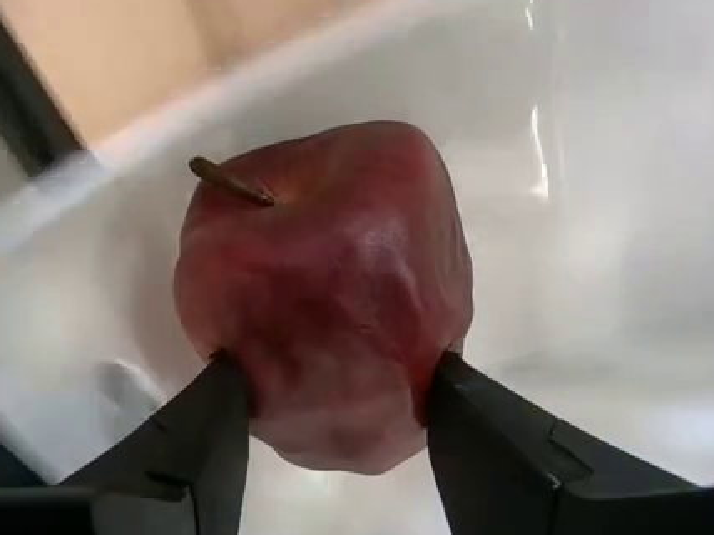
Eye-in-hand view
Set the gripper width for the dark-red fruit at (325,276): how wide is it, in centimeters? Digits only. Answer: 5.8
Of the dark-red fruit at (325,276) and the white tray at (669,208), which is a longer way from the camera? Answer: white tray
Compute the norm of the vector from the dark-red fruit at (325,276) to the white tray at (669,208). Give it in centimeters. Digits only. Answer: 12.0
